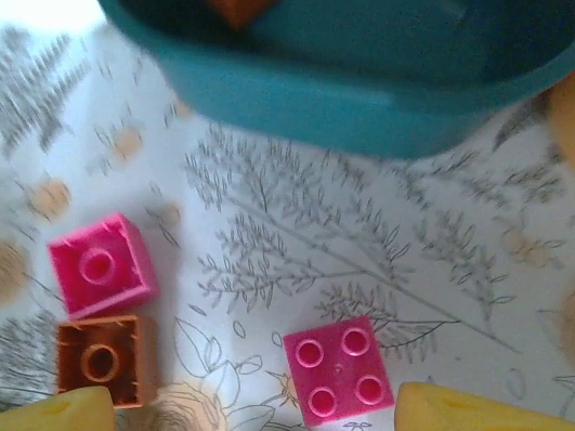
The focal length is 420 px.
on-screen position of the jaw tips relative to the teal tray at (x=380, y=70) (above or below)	below
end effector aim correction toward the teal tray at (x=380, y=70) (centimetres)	right: 6; up: 6
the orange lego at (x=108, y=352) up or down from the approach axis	down
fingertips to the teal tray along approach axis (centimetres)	13
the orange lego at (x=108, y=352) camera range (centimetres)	16
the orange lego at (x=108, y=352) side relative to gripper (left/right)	left
